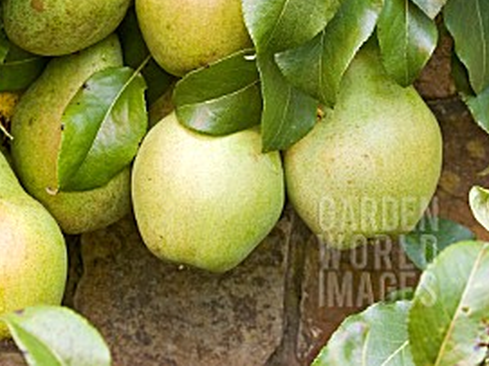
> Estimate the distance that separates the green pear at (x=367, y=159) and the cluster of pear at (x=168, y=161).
~9.5 cm
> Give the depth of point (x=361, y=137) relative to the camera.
~81.9 cm
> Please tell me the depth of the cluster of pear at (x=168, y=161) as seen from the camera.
~82.5 cm
